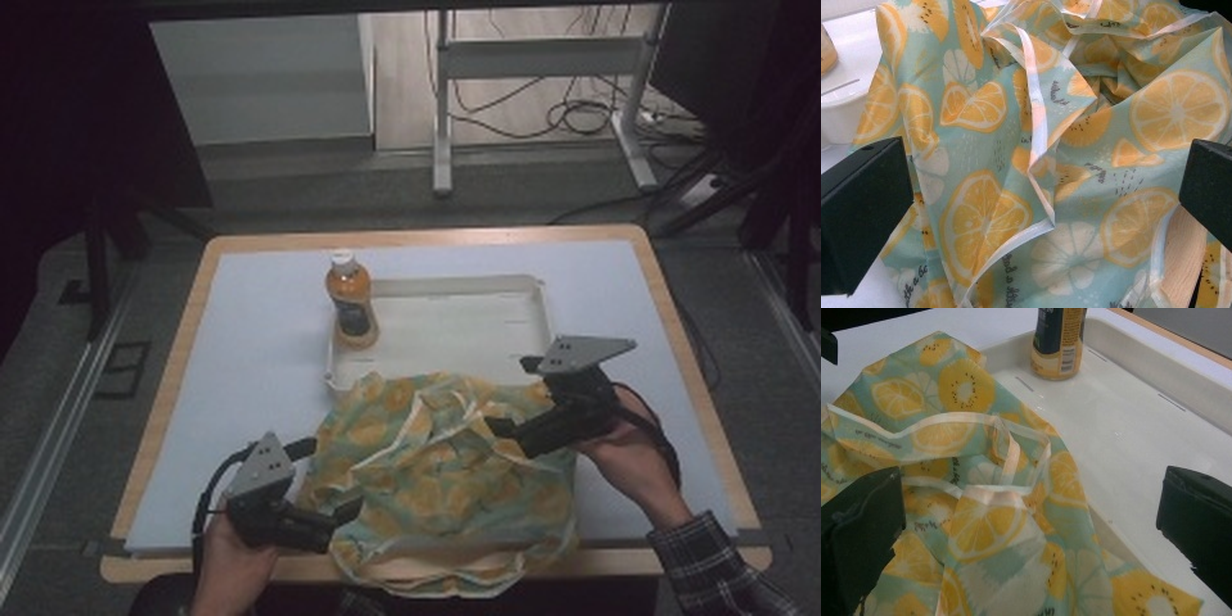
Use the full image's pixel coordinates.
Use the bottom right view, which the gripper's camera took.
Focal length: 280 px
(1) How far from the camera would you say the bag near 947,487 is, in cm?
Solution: 21.1 cm or so.
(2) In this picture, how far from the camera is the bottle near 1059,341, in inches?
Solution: It's roughly 11.7 in from the lens.
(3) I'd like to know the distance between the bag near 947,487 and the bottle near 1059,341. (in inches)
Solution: I get 7.7 in.
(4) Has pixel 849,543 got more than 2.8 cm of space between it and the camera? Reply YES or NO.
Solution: YES
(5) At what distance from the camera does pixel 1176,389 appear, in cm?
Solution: Maybe 31.9 cm.
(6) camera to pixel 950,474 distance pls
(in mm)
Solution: 208 mm from the camera.
